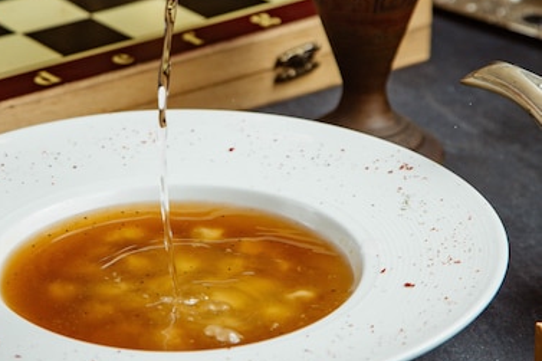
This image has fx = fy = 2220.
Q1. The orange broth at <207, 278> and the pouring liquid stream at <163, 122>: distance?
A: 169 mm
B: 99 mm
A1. B

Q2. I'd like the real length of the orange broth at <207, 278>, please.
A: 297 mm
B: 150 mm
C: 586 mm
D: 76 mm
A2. B

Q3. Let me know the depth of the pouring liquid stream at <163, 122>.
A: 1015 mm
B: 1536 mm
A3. A

